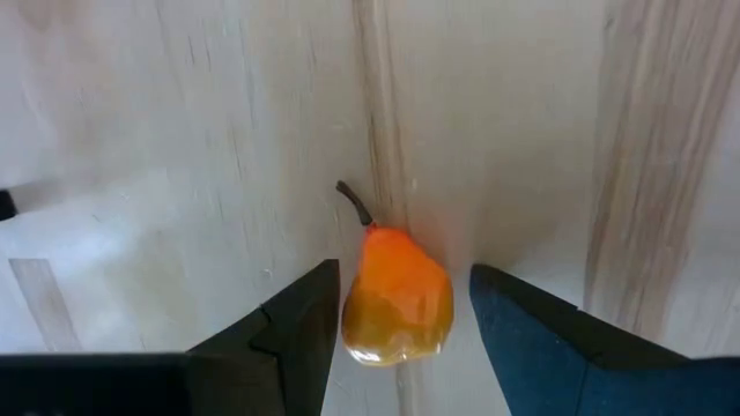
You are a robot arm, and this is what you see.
### What's the distance between the gripper's fingertips and the small orange pear-shaped fruit at <397, 298>? In millimetres, please. Just the number.
15

